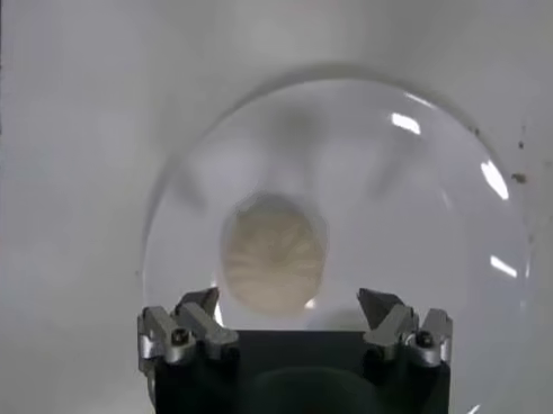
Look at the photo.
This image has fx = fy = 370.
Give me the difference in range between the plate at (448, 225) and pixel (391, 343), the first being farther. Answer in mm.
=> 169
what is distance of pixel (11, 286) to the camera
Answer in mm.
=> 289
At what distance from the camera does pixel (72, 178) appear in mm?
=> 292
Is pixel (513, 84) further back in the scene than pixel (255, 345)?
=> Yes.
Distance from the plate at (448, 225) to pixel (306, 279) in mm?
=> 130
Can you tell how far pixel (168, 137) is from the camera in mm?
=> 298
